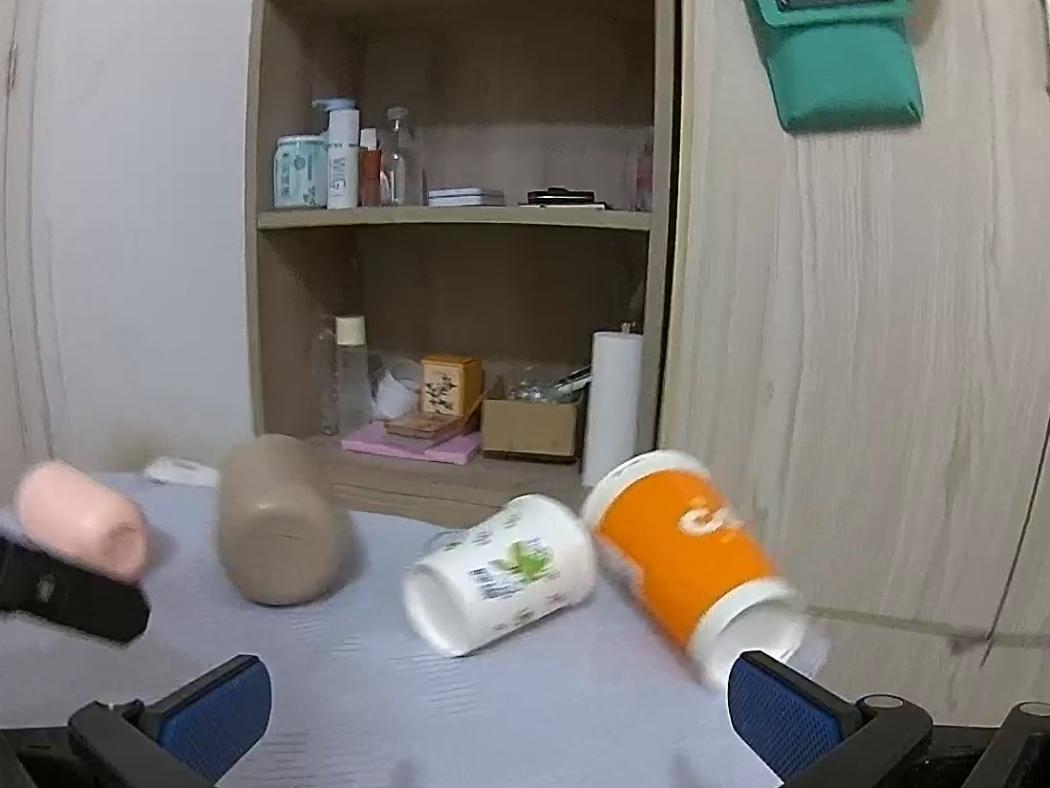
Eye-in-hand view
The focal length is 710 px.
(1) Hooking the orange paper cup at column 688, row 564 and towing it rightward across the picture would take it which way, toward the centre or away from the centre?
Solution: away from the centre
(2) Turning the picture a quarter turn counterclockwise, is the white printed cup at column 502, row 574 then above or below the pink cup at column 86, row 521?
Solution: above
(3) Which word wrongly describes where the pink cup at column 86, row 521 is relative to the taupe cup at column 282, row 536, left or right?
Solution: right
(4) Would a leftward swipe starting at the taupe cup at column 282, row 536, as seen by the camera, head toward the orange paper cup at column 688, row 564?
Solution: no
